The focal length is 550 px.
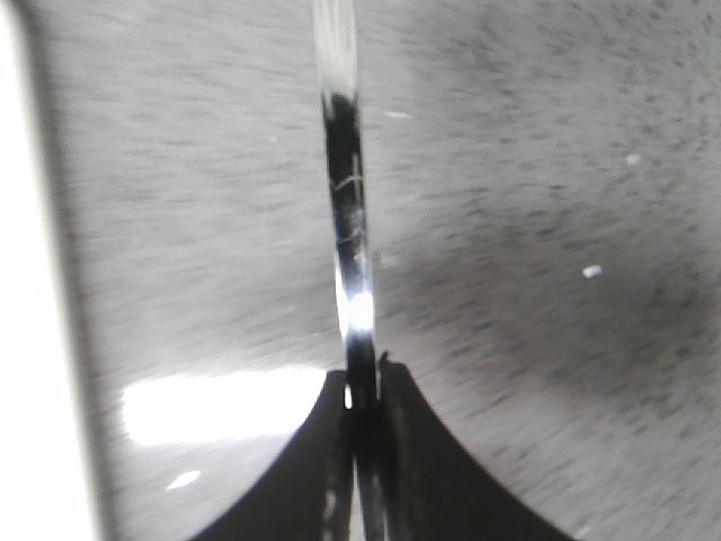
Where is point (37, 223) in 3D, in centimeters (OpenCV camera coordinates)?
(-11.6, -1.2, 20.4)

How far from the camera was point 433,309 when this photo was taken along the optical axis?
0.190m

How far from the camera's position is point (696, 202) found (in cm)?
17.9

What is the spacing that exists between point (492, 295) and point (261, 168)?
9.1 cm

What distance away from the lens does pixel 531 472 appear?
0.187m

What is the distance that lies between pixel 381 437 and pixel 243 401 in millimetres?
108

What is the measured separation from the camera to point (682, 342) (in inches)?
7.11

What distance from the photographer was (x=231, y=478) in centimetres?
19.9

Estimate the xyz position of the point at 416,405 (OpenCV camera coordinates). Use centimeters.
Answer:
(1.0, 2.5, 9.5)

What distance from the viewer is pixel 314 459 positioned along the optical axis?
0.079 metres

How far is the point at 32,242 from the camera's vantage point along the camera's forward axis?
8.03 inches

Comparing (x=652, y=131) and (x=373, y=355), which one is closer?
(x=373, y=355)

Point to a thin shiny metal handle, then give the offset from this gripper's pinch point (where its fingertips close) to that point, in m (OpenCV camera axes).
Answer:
[346, 213], offset (-0.005, -0.041, -0.002)

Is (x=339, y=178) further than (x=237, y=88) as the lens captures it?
No

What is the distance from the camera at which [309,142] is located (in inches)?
7.62

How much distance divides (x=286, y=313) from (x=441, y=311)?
54 mm

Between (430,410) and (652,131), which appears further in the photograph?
(652,131)
